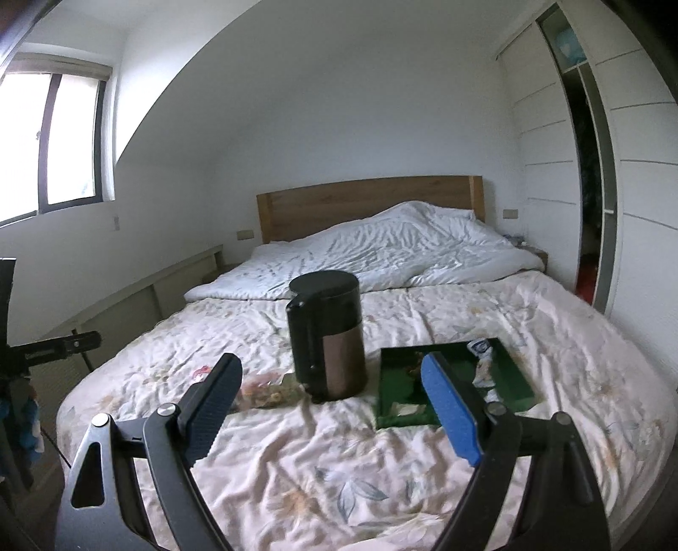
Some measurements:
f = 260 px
Prompt: What's the range from the camera to point 472,244 in m? A rough figure will do. Tell me briefly.
Response: The range from the camera to point 472,244 is 1.4 meters.

Prompt: How far back from the lens is the green tray located at 515,381 in m? A rough figure will do. Tell me briefly.
Response: The distance between the lens and the green tray located at 515,381 is 0.4 meters.

Prompt: What is the depth value of point 154,119 in m? A rough figure will do. Tell me briefly.
Response: The z-distance from the camera to point 154,119 is 1.1 meters.

